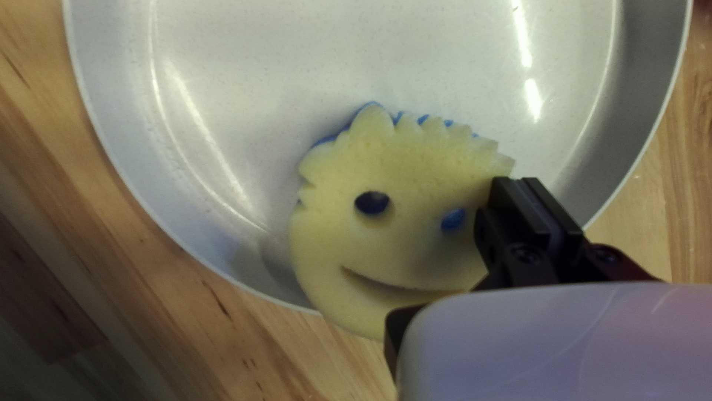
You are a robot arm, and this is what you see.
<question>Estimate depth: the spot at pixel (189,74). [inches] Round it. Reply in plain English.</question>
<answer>In this image, the depth of the spot at pixel (189,74) is roughly 7 inches.</answer>
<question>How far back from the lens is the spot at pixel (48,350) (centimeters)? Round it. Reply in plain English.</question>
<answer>The distance from the camera to the spot at pixel (48,350) is 21 centimeters.</answer>
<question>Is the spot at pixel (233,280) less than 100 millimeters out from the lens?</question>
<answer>no</answer>
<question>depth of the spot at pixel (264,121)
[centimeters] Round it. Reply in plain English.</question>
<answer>From the lens, the spot at pixel (264,121) is about 18 centimeters away.</answer>
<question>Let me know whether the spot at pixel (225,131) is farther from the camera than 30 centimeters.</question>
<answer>no</answer>
